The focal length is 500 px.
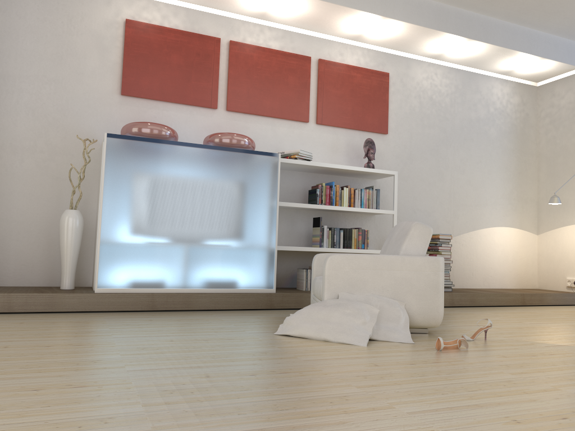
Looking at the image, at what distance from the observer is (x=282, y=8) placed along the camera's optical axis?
5.46 m

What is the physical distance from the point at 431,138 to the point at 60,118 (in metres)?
4.50

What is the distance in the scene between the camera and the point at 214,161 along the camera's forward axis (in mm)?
4743

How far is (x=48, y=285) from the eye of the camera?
4732 mm

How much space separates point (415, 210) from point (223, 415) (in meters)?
5.15

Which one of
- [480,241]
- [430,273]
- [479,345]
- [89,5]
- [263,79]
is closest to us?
[479,345]

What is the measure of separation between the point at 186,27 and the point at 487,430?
496cm

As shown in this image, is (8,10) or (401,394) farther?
(8,10)

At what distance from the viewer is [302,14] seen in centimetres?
560

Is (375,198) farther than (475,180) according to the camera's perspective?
No

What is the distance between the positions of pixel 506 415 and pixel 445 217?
198 inches

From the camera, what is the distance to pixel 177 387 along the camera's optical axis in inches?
81.1

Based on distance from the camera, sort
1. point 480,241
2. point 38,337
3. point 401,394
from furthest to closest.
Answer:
point 480,241, point 38,337, point 401,394

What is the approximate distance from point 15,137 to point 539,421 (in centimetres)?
476

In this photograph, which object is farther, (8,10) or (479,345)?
(8,10)

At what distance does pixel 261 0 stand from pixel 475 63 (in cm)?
322

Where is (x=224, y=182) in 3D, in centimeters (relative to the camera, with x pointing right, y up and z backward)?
(-60, 32, -477)

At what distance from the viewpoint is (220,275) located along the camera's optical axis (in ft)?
15.4

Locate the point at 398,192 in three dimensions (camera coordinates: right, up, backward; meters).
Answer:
(1.43, 0.29, -6.38)

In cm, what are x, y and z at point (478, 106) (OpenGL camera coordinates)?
(269, 153, -699)

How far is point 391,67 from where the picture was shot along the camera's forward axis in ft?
21.1

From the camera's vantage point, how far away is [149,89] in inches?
203

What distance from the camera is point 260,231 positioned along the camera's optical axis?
4.89 m
